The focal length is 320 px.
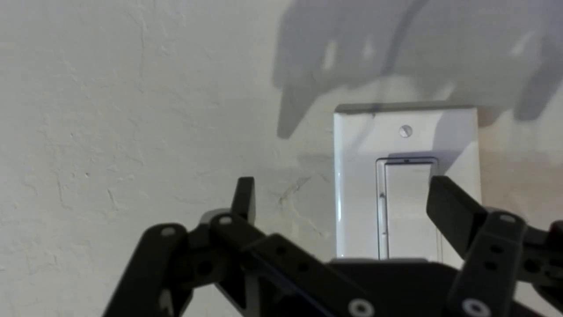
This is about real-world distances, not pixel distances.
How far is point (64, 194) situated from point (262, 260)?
18.7 centimetres

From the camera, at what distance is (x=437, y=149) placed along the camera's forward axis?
0.579 ft

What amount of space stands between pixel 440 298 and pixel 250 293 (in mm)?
52

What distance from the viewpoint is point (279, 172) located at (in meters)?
0.195

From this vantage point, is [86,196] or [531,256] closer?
[531,256]

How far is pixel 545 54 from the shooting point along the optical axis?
0.178m

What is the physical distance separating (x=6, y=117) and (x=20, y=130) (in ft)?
0.045

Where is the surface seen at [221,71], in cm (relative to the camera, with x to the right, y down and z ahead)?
(-3.9, -5.5, 20.2)

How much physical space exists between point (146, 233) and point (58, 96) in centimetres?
16.5

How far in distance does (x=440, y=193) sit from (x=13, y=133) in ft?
0.872

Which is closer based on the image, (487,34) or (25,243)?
(487,34)

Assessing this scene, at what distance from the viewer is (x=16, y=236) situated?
216 millimetres

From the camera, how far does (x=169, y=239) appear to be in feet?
0.335

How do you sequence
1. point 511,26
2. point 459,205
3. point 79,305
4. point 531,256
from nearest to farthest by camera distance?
1. point 531,256
2. point 459,205
3. point 511,26
4. point 79,305

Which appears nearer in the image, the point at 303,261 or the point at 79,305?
the point at 303,261

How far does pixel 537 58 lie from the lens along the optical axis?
178 millimetres

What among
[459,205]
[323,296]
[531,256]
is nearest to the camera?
[323,296]

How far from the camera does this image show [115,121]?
0.210 metres

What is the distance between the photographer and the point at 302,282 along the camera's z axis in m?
0.079

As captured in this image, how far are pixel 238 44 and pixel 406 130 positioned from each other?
0.114m

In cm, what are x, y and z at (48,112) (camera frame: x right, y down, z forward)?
(-15.7, -3.2, 21.6)

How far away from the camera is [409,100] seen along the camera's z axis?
0.186 metres

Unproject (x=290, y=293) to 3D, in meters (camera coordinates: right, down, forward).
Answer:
(0.002, 0.033, 0.080)
